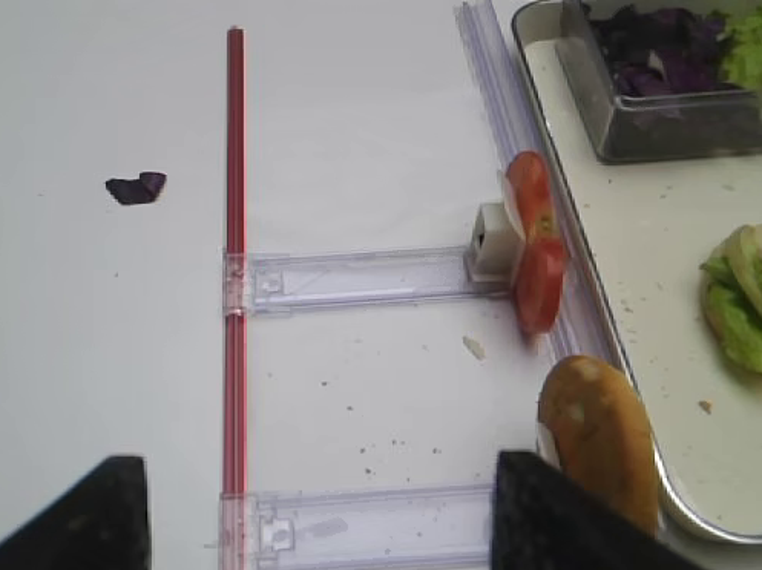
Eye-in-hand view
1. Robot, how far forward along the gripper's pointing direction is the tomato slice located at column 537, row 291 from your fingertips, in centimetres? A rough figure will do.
23cm
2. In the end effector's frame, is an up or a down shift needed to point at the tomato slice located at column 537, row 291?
down
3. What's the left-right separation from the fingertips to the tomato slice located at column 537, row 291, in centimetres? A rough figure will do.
right 10cm
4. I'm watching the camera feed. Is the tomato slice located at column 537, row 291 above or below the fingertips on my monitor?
above
